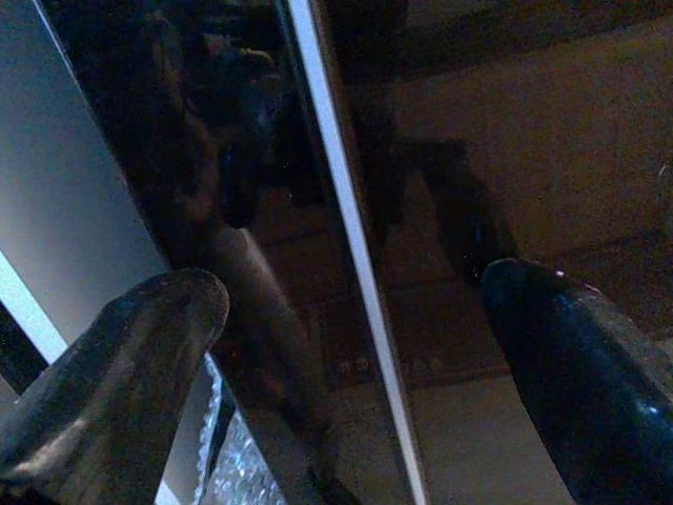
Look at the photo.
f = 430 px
Q1. From this vantage point, how far off is the spot at pixel (131, 392)? Tell me briefly.
A1. About 6.4 cm from the camera.

Q2. Need depth of the spot at pixel (638, 32) from the camera. Tell me briefly.
A2. It's roughly 8.0 cm from the lens.

Q3. between the spot at pixel (631, 342) and the spot at pixel (253, 230) which is further from camera
Tell me briefly.
A3. Probably the spot at pixel (253, 230).

Q4. Estimate the true distance between the spot at pixel (253, 230) and the spot at pixel (631, 342). Tell me briefly.
A4. Approximately 7.6 cm.

Q5. How far away from the viewer does the spot at pixel (270, 267) sit? Tell me briefly.
A5. It's 10.6 cm away.

Q6. If you measured straight from the spot at pixel (270, 267) to the spot at pixel (335, 176) with a ruler, what would you get? Tell me briefly.
A6. ~3.0 cm

Q7. 6.4 cm — is the spot at pixel (335, 176) closer than that to the camera?
A7. no

